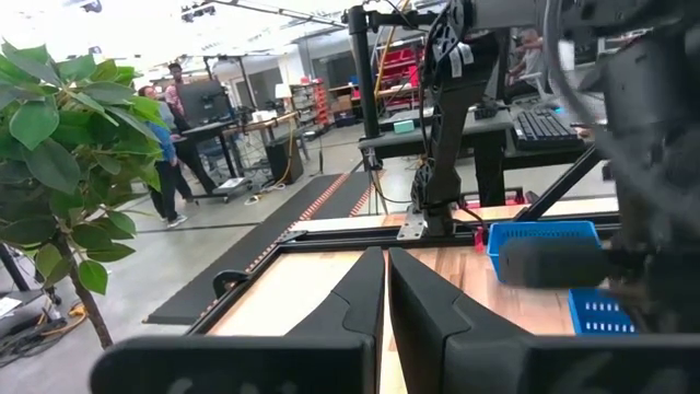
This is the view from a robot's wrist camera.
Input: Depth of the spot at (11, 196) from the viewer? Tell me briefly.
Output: Roughly 23.4 centimeters.
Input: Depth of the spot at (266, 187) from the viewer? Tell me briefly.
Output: Roughly 498.3 centimeters.
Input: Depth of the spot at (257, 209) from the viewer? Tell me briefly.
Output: Roughly 415.1 centimeters.
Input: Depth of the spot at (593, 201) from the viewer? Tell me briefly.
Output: Roughly 73.7 centimeters.
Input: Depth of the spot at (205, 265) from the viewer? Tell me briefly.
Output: Roughly 300.7 centimeters.
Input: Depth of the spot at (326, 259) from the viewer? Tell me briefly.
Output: Roughly 76.2 centimeters.
